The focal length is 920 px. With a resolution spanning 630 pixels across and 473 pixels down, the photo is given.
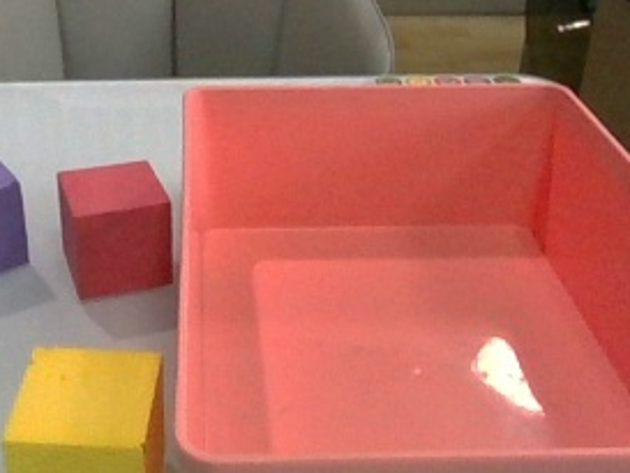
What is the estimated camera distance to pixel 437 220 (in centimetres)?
65.0

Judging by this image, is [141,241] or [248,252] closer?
[141,241]

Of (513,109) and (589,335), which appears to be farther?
(513,109)

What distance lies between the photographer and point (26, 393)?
15.31 inches

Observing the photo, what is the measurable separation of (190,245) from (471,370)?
0.191 meters

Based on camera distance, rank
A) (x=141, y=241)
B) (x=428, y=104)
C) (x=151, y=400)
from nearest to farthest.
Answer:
(x=151, y=400), (x=141, y=241), (x=428, y=104)

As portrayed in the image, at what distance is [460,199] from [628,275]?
149 mm

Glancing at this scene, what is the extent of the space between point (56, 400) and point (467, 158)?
0.341m

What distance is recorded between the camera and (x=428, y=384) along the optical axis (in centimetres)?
51.4

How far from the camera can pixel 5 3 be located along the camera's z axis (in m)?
0.952

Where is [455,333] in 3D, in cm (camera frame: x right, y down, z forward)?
(8.0, 5.6, 55.4)

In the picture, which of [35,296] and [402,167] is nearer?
[35,296]

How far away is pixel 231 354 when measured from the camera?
0.523 metres

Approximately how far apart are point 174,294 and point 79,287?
5.9 cm

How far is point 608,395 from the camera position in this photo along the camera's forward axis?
51.4cm

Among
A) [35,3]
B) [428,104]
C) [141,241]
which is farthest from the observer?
[35,3]

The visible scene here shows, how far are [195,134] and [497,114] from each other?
198 millimetres

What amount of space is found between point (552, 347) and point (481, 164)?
0.461 ft

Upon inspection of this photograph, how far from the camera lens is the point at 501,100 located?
0.608 meters

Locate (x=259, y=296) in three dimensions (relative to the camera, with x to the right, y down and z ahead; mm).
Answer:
(-35, 37, 573)

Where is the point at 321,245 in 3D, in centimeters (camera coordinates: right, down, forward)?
(0.3, 0.6, 62.5)

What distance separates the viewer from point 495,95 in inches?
23.88

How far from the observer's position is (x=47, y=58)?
1008 millimetres
